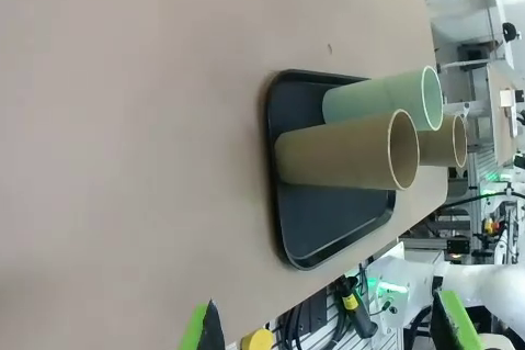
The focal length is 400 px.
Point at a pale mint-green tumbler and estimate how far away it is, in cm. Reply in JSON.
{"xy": [413, 92], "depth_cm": 47.8}
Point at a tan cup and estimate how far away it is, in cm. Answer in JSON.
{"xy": [369, 153], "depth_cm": 39.2}
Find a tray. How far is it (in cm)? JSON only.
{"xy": [318, 219], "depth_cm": 55.5}
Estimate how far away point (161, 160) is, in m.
0.355
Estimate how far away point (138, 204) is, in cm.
33.3
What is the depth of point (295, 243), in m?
0.511
